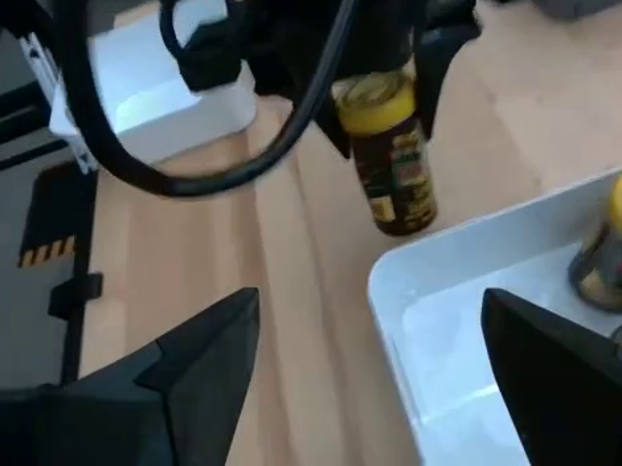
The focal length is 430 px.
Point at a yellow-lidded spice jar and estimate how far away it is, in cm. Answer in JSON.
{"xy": [376, 102], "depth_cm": 23.3}
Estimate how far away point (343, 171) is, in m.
0.398
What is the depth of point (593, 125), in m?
0.353
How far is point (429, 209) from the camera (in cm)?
30.1
